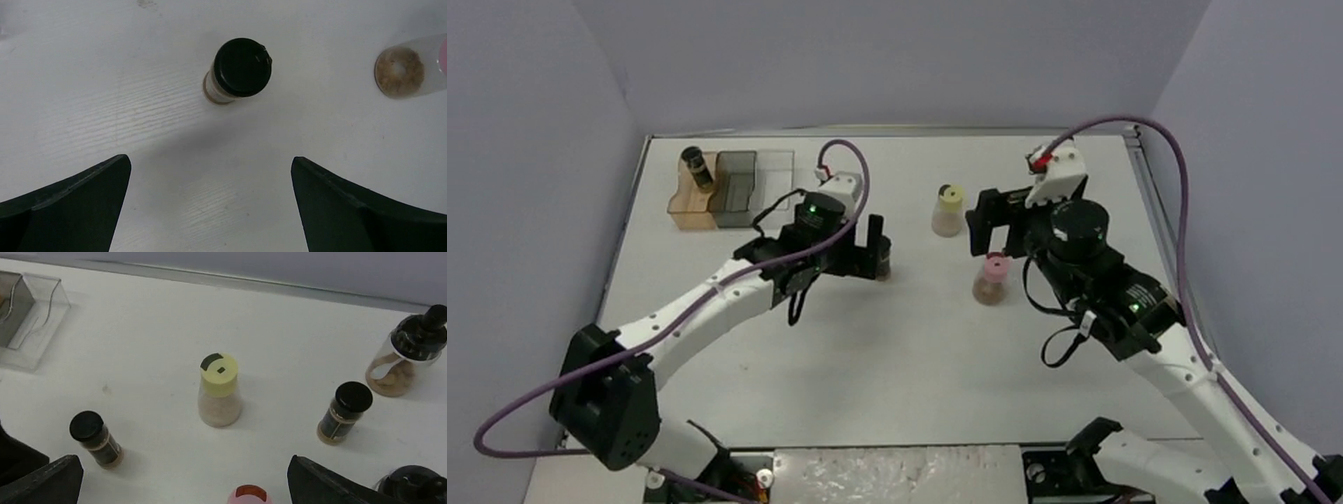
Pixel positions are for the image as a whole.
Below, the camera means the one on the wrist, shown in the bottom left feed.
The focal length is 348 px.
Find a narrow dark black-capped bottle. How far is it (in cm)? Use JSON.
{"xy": [96, 438], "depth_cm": 40.9}
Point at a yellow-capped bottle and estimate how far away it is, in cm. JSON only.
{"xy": [219, 389], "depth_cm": 42.5}
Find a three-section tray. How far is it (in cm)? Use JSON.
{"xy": [18, 313], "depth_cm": 62.6}
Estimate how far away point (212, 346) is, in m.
0.573
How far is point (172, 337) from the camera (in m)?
0.591
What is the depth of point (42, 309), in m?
0.653
